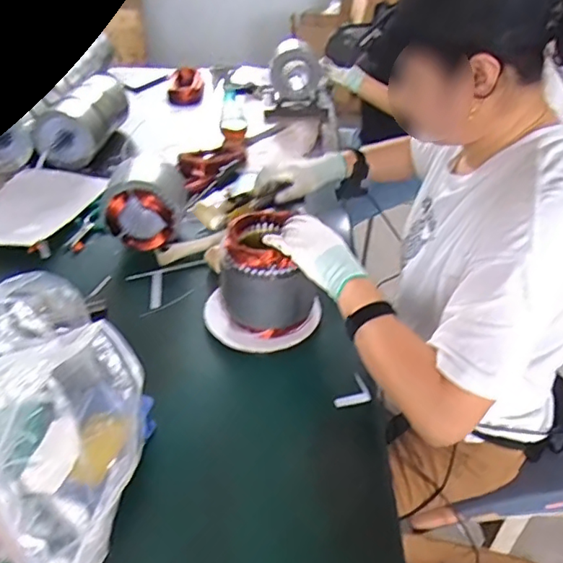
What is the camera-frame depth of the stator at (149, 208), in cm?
110.9
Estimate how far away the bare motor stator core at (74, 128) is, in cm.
151.1
